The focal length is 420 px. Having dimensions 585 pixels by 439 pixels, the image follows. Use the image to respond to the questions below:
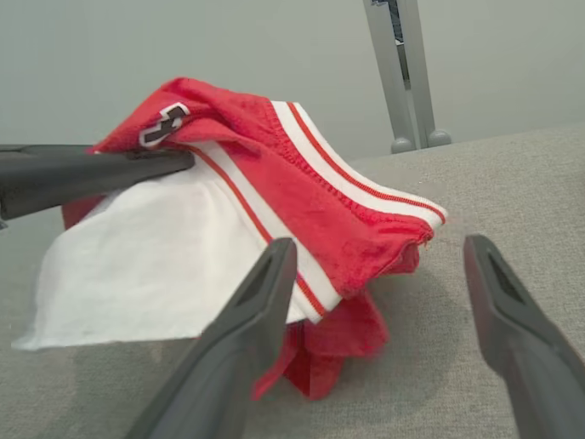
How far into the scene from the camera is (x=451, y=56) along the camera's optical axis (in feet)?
2.110

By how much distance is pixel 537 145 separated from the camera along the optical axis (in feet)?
1.213

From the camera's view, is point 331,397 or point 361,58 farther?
point 361,58

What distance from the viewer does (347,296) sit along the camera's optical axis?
0.172 metres

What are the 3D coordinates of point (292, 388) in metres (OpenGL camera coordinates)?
(0.001, -0.095, -0.240)

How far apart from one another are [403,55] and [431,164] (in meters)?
0.345

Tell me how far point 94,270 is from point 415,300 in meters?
0.174

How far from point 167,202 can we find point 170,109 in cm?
4.5

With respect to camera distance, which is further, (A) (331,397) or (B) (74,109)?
(B) (74,109)

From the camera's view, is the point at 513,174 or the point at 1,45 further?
the point at 1,45

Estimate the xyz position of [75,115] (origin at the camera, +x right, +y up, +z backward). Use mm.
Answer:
(-413, 201, -880)

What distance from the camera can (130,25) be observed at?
0.748 meters

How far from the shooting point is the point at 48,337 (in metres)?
0.171

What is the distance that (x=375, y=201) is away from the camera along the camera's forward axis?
202mm

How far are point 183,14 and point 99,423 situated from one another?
0.638 meters

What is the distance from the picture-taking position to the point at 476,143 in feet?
1.379

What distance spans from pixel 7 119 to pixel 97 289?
0.919 meters

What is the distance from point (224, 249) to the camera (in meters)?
0.198

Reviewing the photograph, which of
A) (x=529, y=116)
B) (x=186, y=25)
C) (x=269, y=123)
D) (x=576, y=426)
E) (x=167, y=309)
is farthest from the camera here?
(x=186, y=25)

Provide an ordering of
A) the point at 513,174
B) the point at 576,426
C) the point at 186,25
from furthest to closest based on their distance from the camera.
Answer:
the point at 186,25
the point at 513,174
the point at 576,426

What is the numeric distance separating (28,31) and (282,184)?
2.672ft

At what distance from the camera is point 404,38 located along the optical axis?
2.129ft

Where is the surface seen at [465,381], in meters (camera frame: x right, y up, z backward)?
(0.088, -0.084, -0.205)
